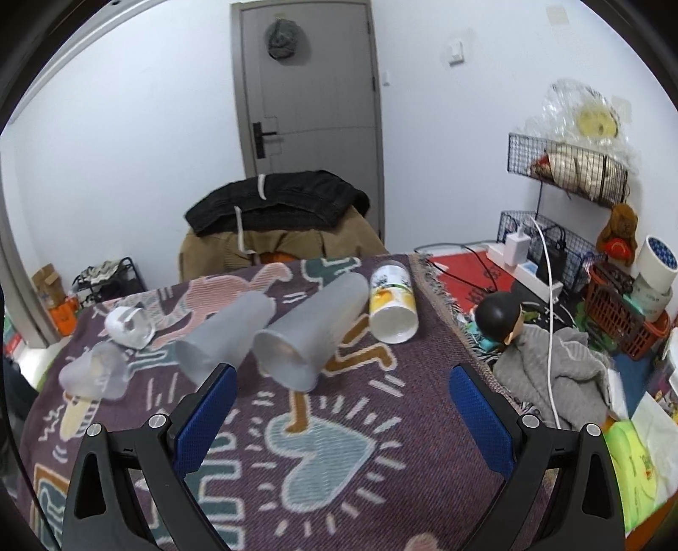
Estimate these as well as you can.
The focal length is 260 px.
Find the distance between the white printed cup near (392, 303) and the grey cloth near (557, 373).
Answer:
0.222 m
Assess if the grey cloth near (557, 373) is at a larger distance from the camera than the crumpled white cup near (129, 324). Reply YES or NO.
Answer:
NO
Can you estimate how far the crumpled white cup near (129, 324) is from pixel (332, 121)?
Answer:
1.530 m
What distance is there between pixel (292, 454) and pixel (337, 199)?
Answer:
0.501 m
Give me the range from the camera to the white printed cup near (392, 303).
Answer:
0.312 m
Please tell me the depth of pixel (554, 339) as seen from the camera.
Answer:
0.259 m
